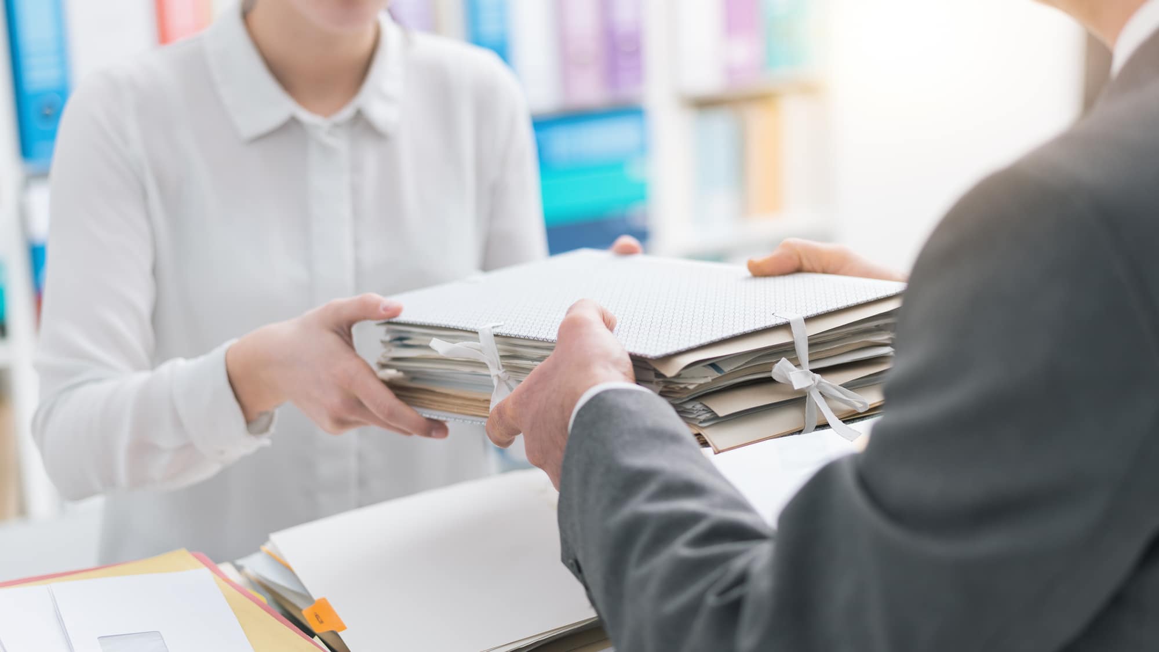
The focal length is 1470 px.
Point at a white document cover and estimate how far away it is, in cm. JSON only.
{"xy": [634, 299], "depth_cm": 97.4}
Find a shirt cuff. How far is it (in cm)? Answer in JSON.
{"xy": [217, 410], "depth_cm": 109.9}
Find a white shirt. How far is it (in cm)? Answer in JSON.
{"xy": [251, 257], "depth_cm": 126.8}
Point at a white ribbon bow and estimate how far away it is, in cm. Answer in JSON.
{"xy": [815, 385], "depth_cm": 89.2}
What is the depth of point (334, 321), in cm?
103.6
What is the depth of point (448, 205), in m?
1.37
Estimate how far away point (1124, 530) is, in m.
0.66
